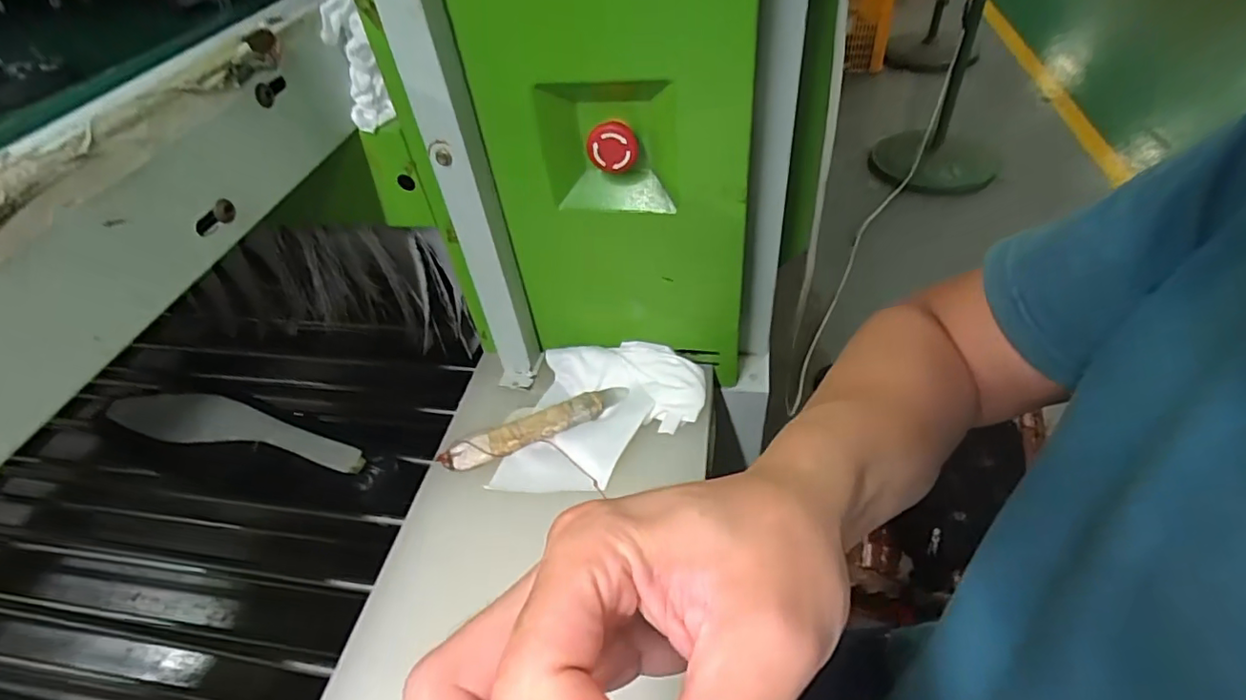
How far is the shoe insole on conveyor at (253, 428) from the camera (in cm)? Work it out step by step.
Endpoints: (108, 407), (362, 452)
Real size ~ 24.7 cm
Apparent size = sqrt((362 - 108)**2 + (452 - 407)**2) = 258 px
Focal length ~ 590 px
Depth = focal length * real size / apparent size = 590 * 24.7 / 258 = 56.5 cm
